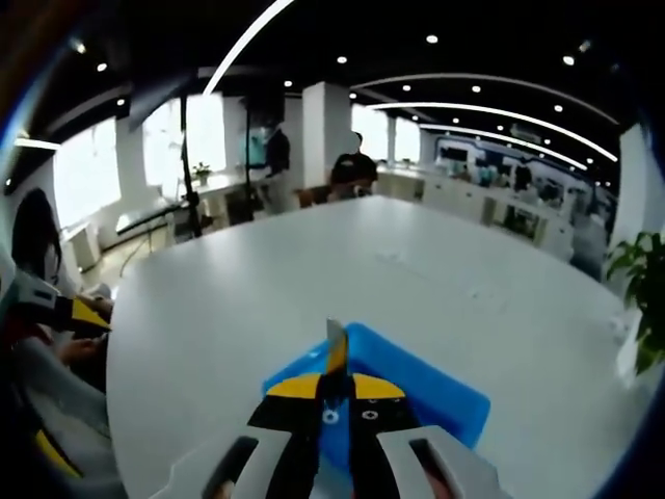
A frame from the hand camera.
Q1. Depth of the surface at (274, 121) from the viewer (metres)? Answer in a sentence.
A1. Measured from the camera, the surface at (274, 121) is 1.46 m away.

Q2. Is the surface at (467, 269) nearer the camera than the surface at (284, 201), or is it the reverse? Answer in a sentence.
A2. Looking at the surface at (467, 269) and the surface at (284, 201), what sits nearer the lens is the surface at (467, 269).

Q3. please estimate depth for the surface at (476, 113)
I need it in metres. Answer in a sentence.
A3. The estimated depth of the surface at (476, 113) from the camera is 3.36 m.

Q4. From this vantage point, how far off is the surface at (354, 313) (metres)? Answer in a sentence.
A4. The surface at (354, 313) lies at roughly 0.32 m from the camera.

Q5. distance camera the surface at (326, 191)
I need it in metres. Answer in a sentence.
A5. Relative to the camera, the surface at (326, 191) sits at a depth of 2.19 m.

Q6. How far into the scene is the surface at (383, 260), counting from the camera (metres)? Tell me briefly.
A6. The surface at (383, 260) sits 0.47 m from the camera.

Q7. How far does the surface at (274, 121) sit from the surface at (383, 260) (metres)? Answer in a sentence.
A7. The estimated distance from the surface at (274, 121) to the surface at (383, 260) is 1.63 m.

